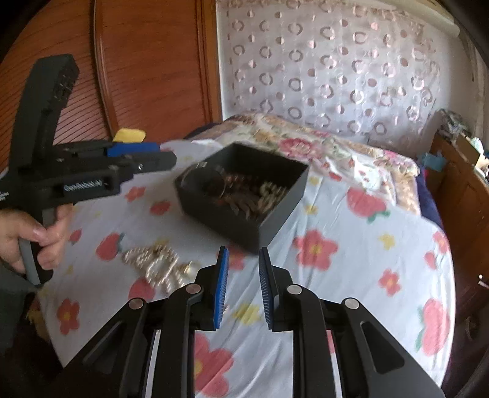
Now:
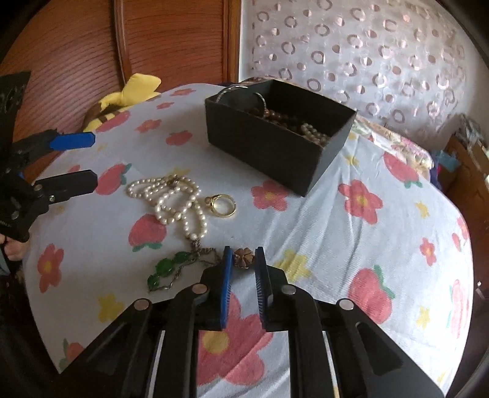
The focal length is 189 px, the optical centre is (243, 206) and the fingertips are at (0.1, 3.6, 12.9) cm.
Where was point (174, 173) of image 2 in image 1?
[158, 243]
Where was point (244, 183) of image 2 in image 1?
[211, 249]
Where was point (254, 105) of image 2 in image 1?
[217, 176]
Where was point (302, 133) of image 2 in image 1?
[259, 197]
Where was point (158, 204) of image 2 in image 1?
[147, 271]
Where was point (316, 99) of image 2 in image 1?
[271, 158]
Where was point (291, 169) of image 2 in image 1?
[246, 234]
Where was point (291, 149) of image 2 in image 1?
[239, 225]
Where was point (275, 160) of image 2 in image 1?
[231, 230]
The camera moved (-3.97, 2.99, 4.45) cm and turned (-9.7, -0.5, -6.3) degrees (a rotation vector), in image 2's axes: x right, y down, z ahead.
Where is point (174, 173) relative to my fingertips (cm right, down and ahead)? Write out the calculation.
Same point in image 1: (158, 243)
Lens distortion: too large to triangulate
Estimated depth ≈ 18.0 cm
Right of the camera ≈ -7.0 cm
Down from the camera ≈ -3.3 cm
From the fingertips = (right, down, depth) - fingertips = (-7.0, -3.3, 18.0) - (0.1, 3.6, 12.9) = (-7.1, -6.9, 5.1) cm
Between the fingers? no
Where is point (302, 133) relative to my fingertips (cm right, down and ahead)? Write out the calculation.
Same point in image 1: (259, 197)
Lens distortion: too large to triangulate
Estimated depth ≈ 20.7 cm
Right of the camera ≈ 7.0 cm
Down from the camera ≈ -8.7 cm
From the fingertips = (right, down, depth) - fingertips = (7.0, -8.7, 20.7) - (0.1, 3.6, 12.9) = (6.9, -12.3, 7.8) cm
Between the fingers? no
